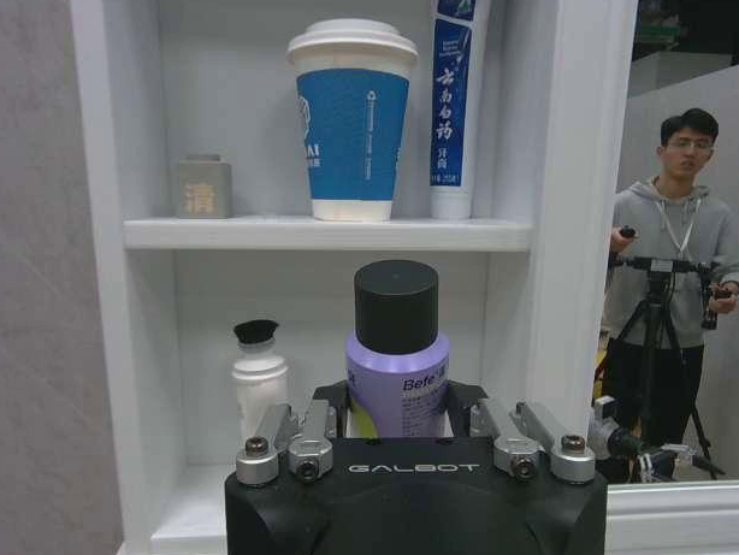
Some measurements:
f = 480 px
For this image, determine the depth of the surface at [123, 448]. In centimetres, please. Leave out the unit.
31.3
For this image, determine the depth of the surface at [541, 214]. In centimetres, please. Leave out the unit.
29.8
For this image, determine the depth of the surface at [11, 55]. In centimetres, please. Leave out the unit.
35.6
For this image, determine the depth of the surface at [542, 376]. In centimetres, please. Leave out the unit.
31.3
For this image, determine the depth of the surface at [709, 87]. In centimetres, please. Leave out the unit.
191.0
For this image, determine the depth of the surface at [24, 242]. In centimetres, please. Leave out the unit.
38.2
